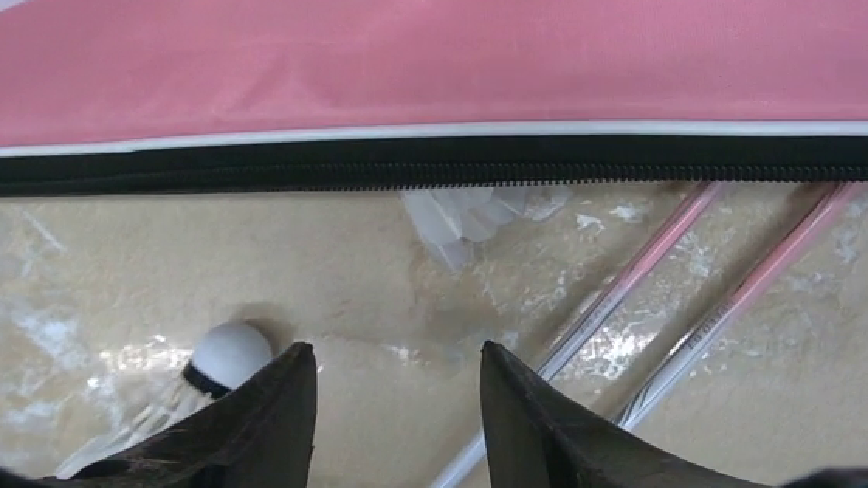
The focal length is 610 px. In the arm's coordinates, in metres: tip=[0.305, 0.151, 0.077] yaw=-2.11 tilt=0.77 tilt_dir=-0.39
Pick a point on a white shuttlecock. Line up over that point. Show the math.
White shuttlecock: pixel (228, 357)
Where the gripper would land: (424, 314)
Gap right in the image ≈ -0.061 m
Gap up in the image ≈ -0.012 m
Image right, in the arm's axes = (cos(yaw), sin(yaw)) = (cos(-2.11), sin(-2.11)) = (-0.513, -0.858)
Image up, in the arm's axes = (-sin(yaw), cos(yaw)) = (0.858, -0.513)
Move = gap right · image right + gap up · image up = -0.061 · (-0.513, -0.858) + (-0.012) · (0.858, -0.513) = (0.021, 0.058) m
Goal = tip + move = (0.305, 0.151) + (0.021, 0.058) = (0.326, 0.209) m
Distance to move = √(0.021² + 0.058²) = 0.062 m
Lined up to begin with (within 0.02 m)? 0.062 ≥ 0.02, so no
